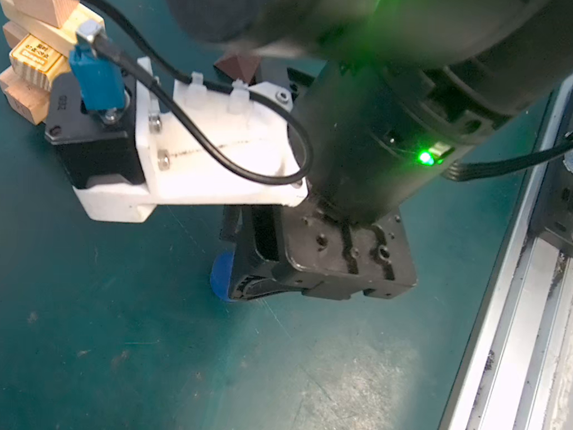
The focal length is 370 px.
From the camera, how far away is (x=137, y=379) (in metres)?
0.206

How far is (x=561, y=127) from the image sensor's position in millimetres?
445

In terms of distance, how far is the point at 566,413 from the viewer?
0.292 m

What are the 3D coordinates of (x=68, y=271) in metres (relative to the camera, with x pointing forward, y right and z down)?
(0.224, -0.144, 0.034)

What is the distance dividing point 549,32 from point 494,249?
274 millimetres

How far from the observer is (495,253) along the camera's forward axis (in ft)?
1.142

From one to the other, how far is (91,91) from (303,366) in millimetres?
198

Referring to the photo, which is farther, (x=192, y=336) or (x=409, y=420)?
(x=409, y=420)

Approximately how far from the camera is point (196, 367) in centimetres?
22.2

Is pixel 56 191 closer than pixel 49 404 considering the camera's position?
No

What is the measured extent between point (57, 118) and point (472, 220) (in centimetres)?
33.1

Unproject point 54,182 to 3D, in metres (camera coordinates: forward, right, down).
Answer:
(0.252, -0.168, -0.023)

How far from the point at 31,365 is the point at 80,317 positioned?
3.9 cm

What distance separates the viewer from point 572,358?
0.318 m

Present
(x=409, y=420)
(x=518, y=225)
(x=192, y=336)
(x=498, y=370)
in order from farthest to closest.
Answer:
1. (x=518, y=225)
2. (x=498, y=370)
3. (x=409, y=420)
4. (x=192, y=336)

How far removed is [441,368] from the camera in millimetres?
280

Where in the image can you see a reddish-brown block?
(238, 64)

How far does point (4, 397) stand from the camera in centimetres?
17.5
